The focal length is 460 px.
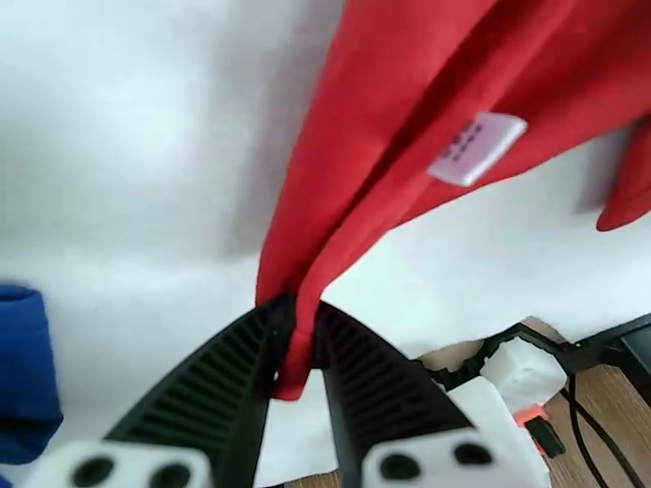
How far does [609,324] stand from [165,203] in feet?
0.815

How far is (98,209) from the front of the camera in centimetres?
12.0

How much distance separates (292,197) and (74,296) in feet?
0.245

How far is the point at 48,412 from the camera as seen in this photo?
0.169 m

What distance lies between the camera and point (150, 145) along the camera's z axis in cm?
11.2

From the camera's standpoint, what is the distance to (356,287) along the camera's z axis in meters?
0.173

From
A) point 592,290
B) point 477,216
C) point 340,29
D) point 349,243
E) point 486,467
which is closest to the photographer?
point 486,467

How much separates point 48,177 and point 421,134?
9.3cm

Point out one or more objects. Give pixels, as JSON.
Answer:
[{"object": "white tag", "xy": [477, 147]}]

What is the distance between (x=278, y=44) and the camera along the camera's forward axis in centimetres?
10.3

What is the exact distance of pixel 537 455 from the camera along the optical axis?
0.698ft

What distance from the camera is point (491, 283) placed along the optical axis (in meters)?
0.195

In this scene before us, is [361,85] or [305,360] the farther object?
[305,360]

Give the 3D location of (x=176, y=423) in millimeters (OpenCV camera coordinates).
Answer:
(-27, 33, 84)

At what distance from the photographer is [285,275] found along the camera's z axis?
0.131 metres

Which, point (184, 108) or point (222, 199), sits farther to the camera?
point (222, 199)

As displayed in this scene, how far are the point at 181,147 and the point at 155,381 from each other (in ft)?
0.351

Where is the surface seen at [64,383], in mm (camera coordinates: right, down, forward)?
(-95, 51, 167)
